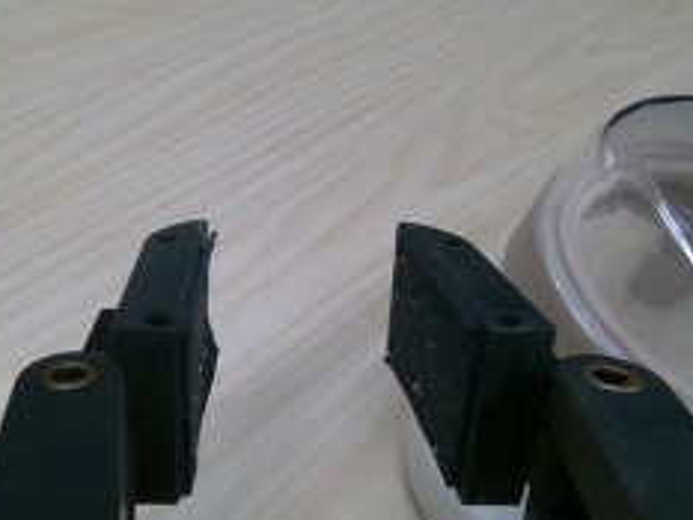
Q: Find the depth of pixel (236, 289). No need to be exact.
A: 22 cm
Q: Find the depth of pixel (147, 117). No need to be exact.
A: 27 cm
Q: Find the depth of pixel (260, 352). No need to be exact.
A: 20 cm
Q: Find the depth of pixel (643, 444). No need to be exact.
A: 7 cm
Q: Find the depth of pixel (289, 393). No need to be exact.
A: 20 cm
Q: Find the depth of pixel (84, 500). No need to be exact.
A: 5 cm
